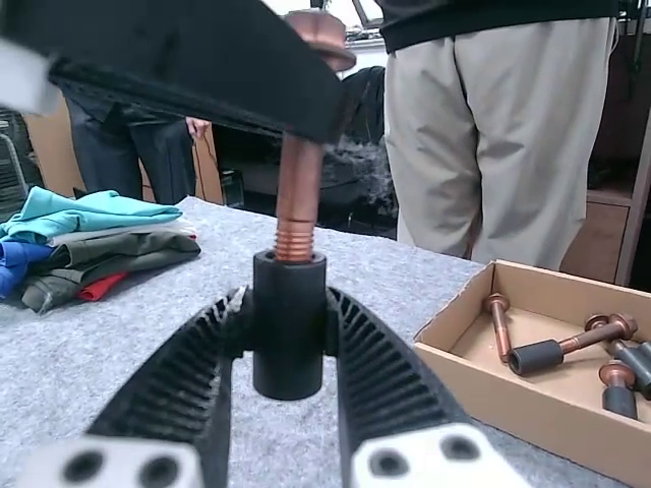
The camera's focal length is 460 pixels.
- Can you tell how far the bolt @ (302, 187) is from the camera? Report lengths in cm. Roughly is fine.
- I'd say 13 cm.
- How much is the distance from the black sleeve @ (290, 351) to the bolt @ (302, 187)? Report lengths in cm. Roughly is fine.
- ~5 cm
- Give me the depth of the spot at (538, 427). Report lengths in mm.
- It's roughly 261 mm from the lens.
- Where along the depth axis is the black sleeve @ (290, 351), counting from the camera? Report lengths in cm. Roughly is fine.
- About 13 cm from the camera.
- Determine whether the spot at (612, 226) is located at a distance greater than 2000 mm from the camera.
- no
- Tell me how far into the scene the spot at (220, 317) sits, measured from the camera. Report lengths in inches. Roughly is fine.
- 5 in or so.
